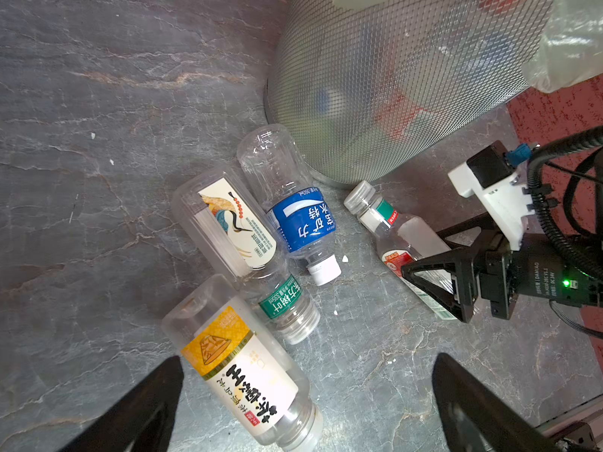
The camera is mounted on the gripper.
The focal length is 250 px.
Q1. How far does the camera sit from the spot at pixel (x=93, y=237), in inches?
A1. Approximately 8.8 in.

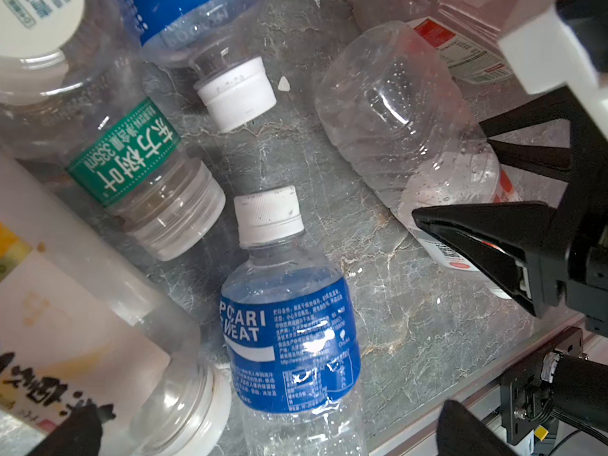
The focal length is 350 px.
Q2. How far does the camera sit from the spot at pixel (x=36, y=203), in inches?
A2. Approximately 3.9 in.

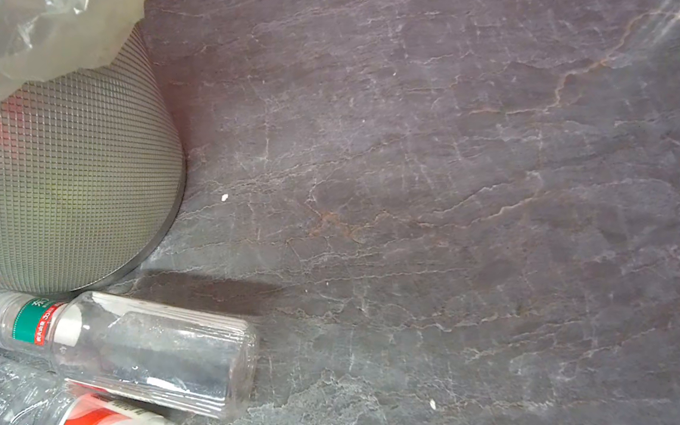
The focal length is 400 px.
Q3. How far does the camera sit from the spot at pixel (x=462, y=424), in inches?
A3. Approximately 11.7 in.

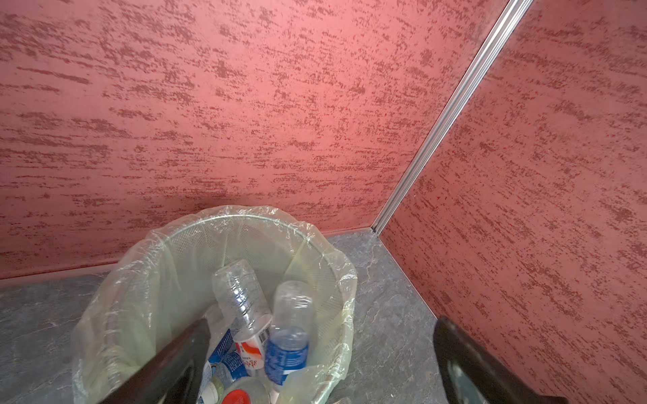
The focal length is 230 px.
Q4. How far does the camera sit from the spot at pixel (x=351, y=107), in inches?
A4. Approximately 21.0 in.

